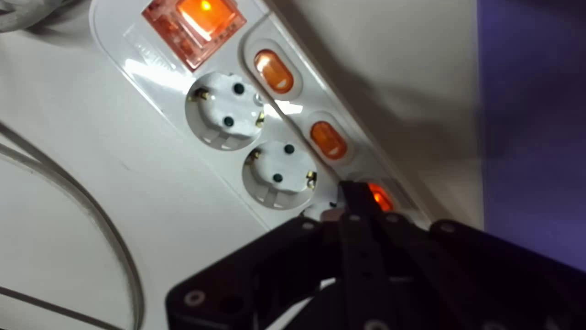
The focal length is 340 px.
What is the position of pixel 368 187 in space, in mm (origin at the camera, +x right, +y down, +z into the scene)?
(35, 10, 159)

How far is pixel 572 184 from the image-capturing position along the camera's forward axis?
0.20 metres

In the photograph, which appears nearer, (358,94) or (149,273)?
(358,94)

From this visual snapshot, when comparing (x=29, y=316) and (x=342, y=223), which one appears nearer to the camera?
(x=342, y=223)

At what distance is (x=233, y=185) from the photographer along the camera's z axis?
178mm

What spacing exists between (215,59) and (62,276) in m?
0.23

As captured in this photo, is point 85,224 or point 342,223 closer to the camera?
point 342,223

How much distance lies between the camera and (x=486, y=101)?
18.7 centimetres

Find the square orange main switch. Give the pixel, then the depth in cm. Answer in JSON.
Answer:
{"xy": [206, 23], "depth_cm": 15.2}

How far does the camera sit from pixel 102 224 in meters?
0.24

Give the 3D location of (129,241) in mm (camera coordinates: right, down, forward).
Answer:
(-122, 55, 248)

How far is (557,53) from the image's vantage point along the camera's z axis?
0.17 m

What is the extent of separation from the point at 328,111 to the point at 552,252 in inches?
7.12

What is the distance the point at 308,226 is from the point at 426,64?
0.12 meters

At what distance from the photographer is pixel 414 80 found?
0.612 feet

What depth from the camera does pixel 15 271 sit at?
0.27 m

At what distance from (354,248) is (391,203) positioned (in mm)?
85

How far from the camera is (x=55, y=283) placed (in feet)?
0.88
